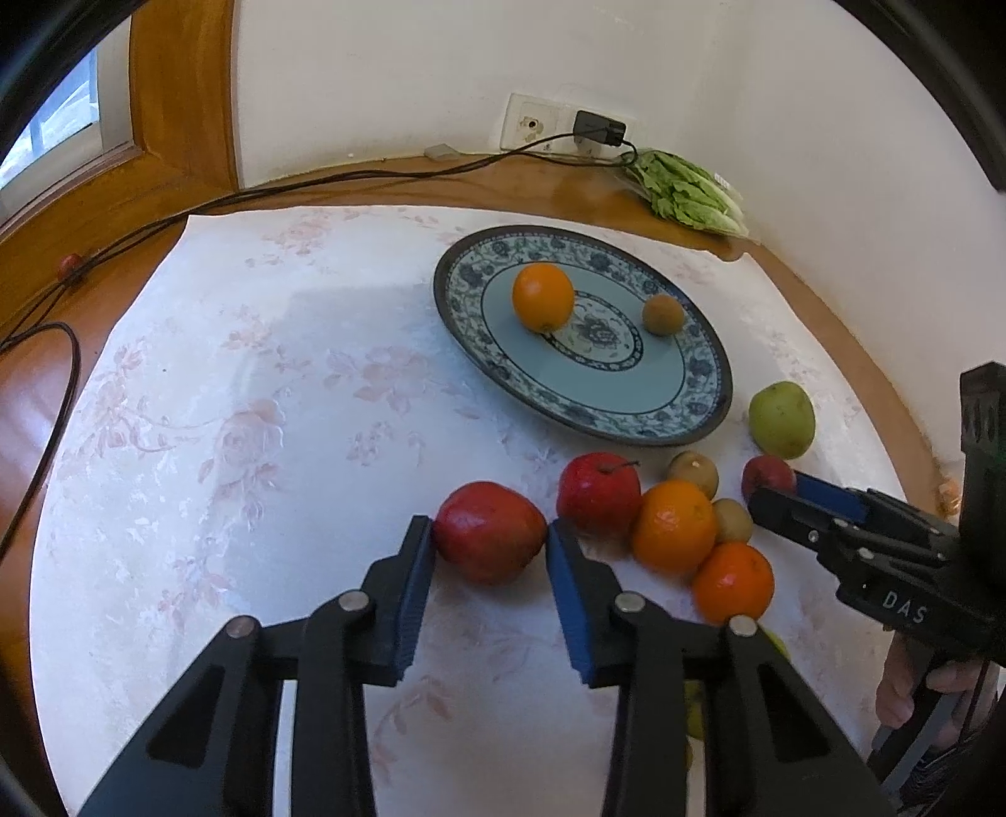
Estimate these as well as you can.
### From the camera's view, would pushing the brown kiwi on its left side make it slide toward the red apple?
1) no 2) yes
1

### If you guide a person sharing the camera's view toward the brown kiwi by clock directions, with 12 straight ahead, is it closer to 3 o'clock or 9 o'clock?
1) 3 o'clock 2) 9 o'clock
1

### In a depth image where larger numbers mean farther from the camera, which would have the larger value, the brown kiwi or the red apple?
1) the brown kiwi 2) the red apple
1

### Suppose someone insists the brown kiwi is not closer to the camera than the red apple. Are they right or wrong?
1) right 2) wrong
1

